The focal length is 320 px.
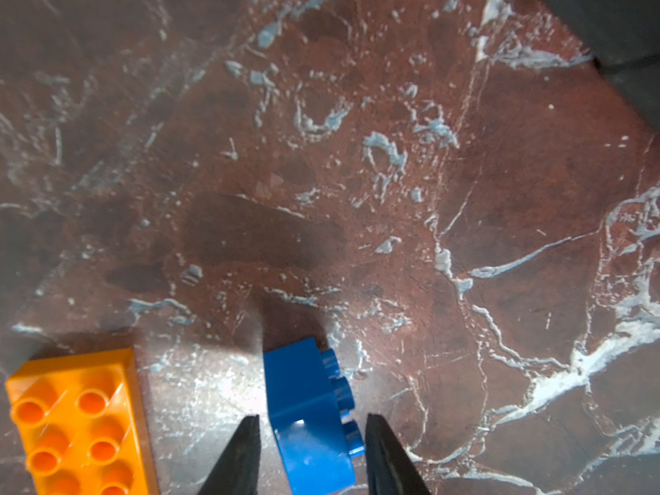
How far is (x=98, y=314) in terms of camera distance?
98 mm

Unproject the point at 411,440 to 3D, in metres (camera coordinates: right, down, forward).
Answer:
(0.035, 0.079, 0.142)

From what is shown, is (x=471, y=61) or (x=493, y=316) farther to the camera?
(x=493, y=316)

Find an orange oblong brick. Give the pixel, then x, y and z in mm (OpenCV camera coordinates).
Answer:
[83,437], at (-78, 56, 95)

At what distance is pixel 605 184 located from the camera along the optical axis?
137 mm

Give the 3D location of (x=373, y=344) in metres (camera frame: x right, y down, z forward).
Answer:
(0.017, 0.035, 0.126)

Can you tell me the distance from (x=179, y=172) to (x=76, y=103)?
0.031 m

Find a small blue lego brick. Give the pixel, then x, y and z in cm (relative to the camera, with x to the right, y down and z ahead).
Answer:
(300,388), at (-0.9, 3.9, 9.4)

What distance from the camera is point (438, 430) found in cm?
14.5

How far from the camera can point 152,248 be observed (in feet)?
0.320

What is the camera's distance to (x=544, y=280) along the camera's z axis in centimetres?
14.0

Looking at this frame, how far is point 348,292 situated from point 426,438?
77 millimetres

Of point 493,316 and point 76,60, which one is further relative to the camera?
point 493,316

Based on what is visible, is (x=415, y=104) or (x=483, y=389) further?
(x=483, y=389)

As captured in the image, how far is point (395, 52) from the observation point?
0.104 meters

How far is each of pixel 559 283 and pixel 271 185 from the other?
12.8cm

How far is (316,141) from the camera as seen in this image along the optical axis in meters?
0.103

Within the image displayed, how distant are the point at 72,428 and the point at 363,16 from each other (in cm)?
14.9

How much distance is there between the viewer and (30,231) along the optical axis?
0.289ft
